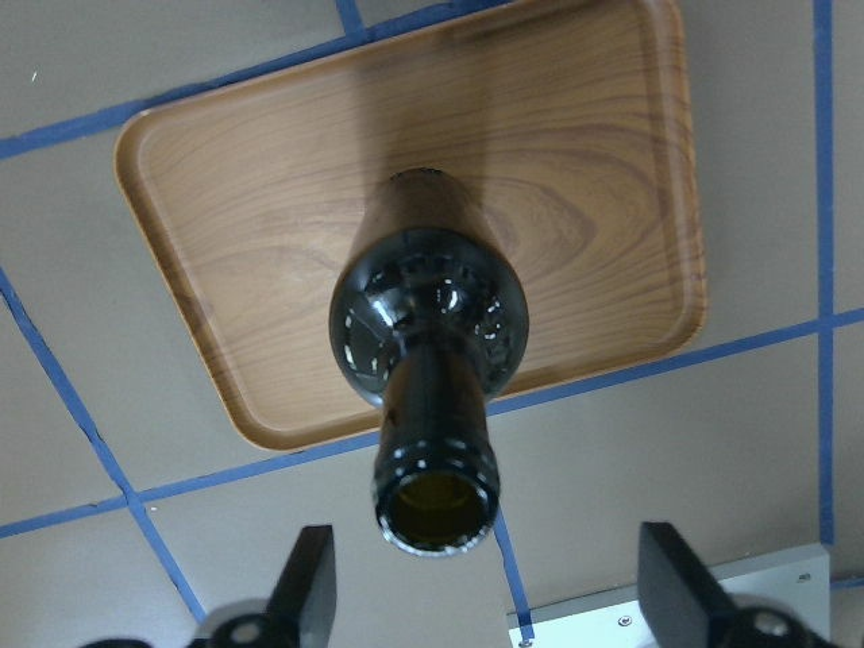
**Give the straight-line distance between the tray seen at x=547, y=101 and the tool tip.**
26.1 centimeters.

